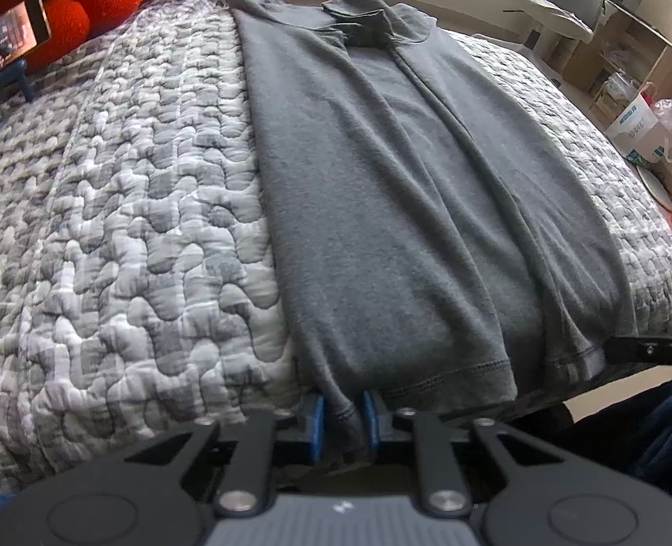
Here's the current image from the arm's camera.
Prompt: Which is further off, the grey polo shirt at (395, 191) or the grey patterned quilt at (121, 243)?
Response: The grey polo shirt, by depth.

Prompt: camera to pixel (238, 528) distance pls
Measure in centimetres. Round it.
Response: Pixel (238, 528) sits about 5 cm away.

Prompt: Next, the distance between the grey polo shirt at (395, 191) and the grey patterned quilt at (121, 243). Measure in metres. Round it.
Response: I'd say 0.16 m.

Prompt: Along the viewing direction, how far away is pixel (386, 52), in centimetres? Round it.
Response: Looks like 34 cm.

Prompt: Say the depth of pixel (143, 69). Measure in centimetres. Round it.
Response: It's about 27 cm away.

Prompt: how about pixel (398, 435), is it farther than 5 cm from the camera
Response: Yes

